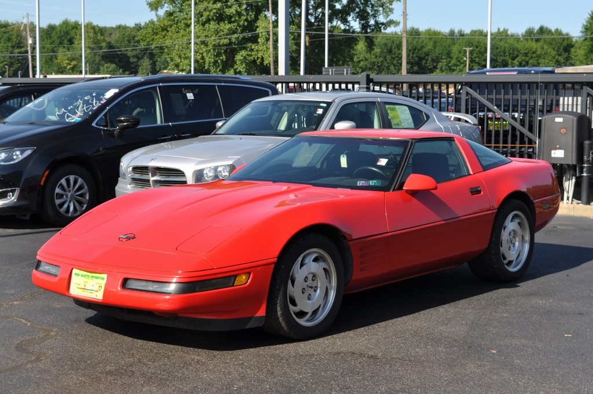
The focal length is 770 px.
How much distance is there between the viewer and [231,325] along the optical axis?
4500mm

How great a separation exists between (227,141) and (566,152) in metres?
5.51

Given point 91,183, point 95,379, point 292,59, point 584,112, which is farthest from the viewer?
point 292,59

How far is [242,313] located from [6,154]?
5990 millimetres

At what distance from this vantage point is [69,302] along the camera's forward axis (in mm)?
5820

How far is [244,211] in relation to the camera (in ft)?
16.0

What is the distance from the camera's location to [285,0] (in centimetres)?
1547

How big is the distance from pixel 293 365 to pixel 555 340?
1.76 meters

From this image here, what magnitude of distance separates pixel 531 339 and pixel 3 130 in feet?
24.4

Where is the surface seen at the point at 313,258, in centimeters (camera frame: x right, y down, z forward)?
(10, 39, 488)

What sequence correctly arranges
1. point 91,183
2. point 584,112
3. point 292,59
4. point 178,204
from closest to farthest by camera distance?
1. point 178,204
2. point 91,183
3. point 584,112
4. point 292,59

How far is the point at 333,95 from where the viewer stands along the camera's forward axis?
9516 millimetres

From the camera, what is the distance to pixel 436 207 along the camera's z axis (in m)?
5.77

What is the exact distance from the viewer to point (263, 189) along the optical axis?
17.9 ft

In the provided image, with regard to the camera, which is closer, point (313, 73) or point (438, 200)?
point (438, 200)

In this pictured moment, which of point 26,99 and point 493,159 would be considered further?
point 26,99

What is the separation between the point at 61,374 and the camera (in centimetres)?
418

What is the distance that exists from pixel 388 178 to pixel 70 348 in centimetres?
249

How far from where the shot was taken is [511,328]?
205 inches

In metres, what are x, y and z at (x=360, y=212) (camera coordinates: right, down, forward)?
(0.43, 0.10, 5.21)

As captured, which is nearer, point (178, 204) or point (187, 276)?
point (187, 276)

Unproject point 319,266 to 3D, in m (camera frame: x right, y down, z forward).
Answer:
(0.15, 0.44, 4.90)

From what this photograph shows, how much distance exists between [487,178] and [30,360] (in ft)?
12.6
